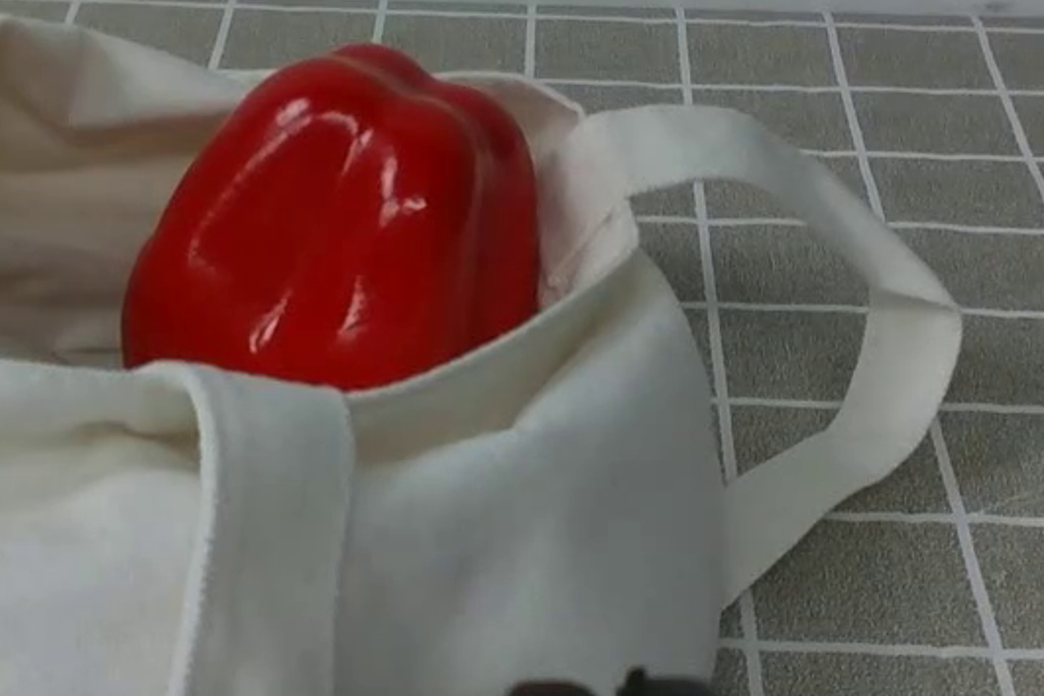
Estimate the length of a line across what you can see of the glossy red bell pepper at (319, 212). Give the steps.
Real size ~ 7.2 cm
Edge pixels: (172, 196), (540, 237)
Apparent size = sqrt((540 - 172)**2 + (237 - 196)**2) = 370 px
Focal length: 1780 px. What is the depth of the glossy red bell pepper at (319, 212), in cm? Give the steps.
Depth = focal length * real size / apparent size = 1780 * 7.2 / 370 = 34.6 cm
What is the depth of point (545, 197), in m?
0.36
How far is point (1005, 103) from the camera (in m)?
0.54
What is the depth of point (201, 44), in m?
0.55
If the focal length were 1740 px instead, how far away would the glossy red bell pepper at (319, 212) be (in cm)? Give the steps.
Depth = focal length * real size / apparent size = 1740 * 7.2 / 370 = 33.9 cm
